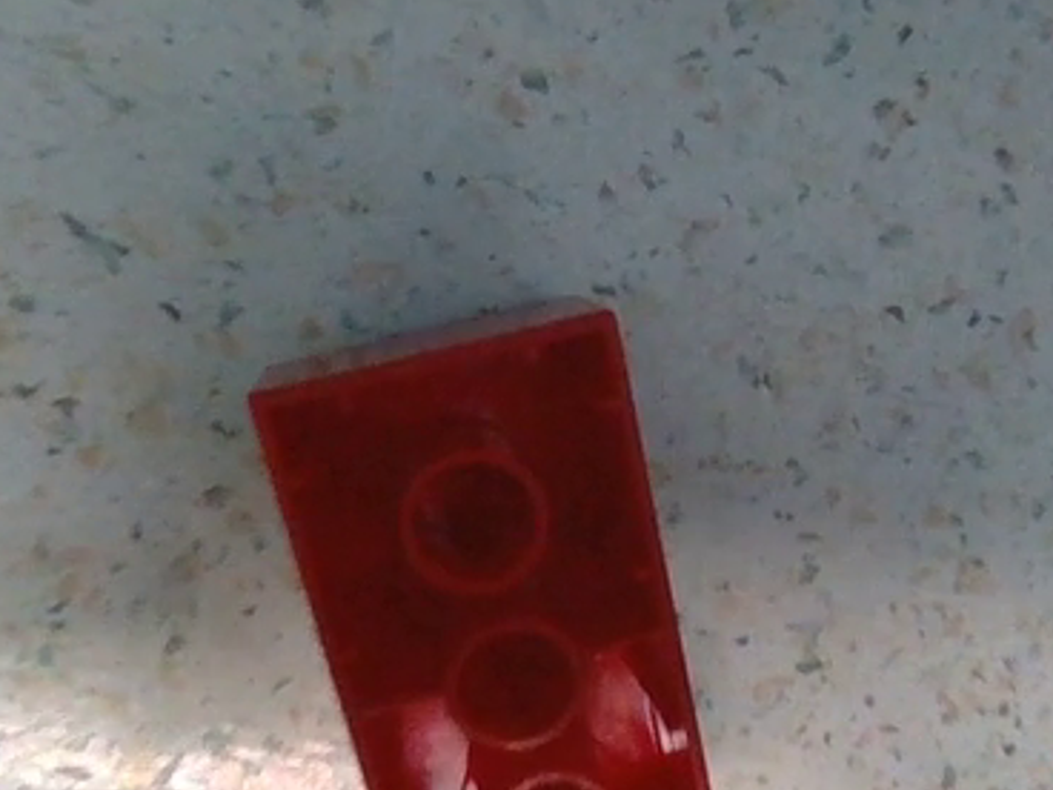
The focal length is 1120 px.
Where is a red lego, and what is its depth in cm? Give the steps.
Position in the image: (462, 470)
Opposite edges: (342, 695), (674, 618)
Apparent span = √((674 − 342)² + (695 − 618)²) = 341 px
True span ≈ 3.1 cm
Depth = focal length × true span ÷ apparent span = 1120 × 3.1 ÷ 341 = 10.2 cm
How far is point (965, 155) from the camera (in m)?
0.122
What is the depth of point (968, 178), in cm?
12.2
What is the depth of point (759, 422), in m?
0.125
